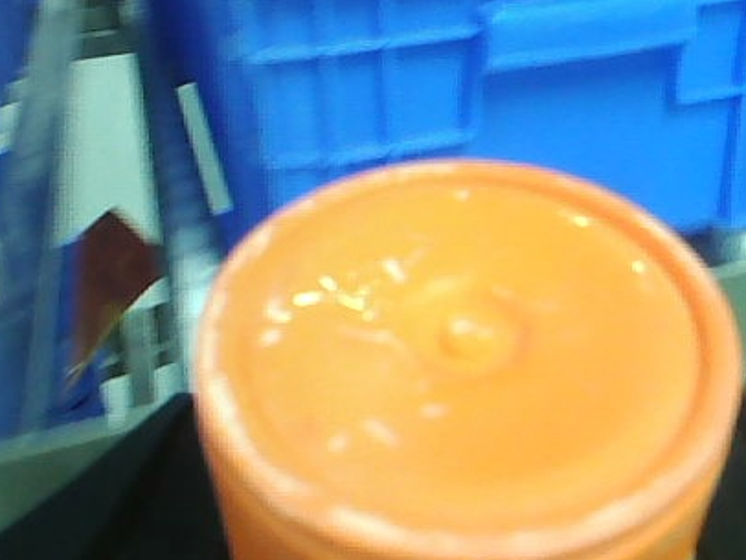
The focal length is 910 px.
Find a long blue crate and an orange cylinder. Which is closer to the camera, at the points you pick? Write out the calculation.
Long blue crate: pixel (612, 30), depth ≈ 42.7 cm
Orange cylinder: pixel (469, 368), depth ≈ 8.3 cm
Comparison: 8.3 < 42.7
Closer: orange cylinder
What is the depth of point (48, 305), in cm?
44.6
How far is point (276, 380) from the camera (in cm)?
8.2
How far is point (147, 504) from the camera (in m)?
0.09
